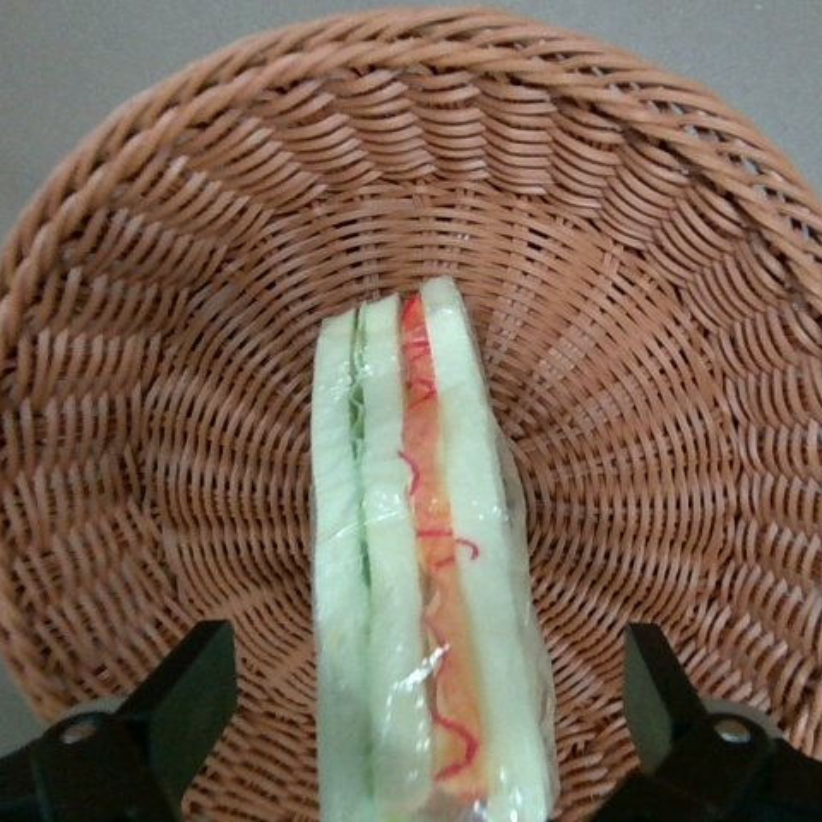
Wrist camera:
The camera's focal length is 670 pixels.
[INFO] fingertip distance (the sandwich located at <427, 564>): 0.02m.
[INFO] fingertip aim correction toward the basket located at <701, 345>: Right 0.09m; up 0.07m.
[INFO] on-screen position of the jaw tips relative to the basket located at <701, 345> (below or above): Below.
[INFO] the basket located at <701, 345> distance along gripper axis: 0.08m.
